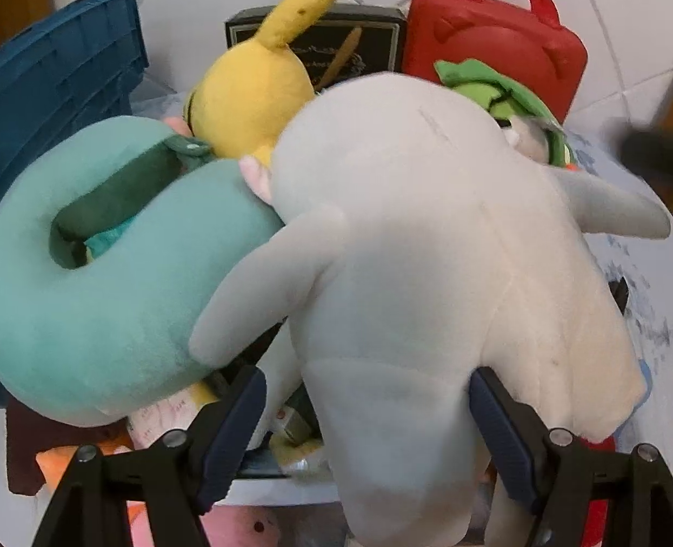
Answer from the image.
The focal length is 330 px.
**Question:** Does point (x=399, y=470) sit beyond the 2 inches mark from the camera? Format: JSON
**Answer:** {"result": true}

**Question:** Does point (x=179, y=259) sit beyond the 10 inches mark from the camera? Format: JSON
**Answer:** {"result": false}

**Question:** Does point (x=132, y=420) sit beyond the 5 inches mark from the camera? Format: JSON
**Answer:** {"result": true}

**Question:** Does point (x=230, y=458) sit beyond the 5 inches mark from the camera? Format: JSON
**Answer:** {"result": false}

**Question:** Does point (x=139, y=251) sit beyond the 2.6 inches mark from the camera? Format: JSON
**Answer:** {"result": true}

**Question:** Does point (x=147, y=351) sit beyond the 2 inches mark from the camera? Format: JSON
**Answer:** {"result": true}

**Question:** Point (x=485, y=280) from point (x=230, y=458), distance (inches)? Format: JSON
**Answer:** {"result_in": 3.9}

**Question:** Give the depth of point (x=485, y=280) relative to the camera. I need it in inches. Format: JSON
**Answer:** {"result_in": 4.2}

